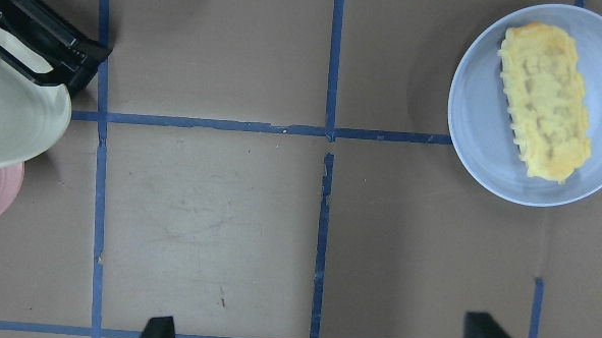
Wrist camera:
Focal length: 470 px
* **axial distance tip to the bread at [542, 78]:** 29 cm.
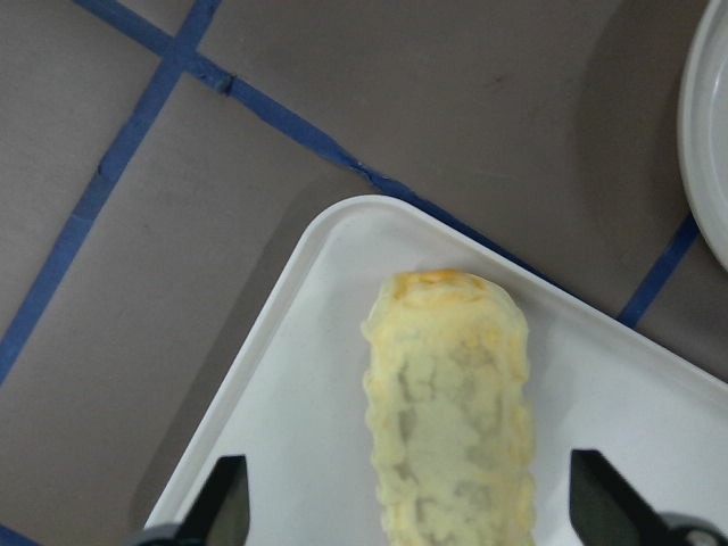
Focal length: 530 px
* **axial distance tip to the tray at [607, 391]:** 9 cm.
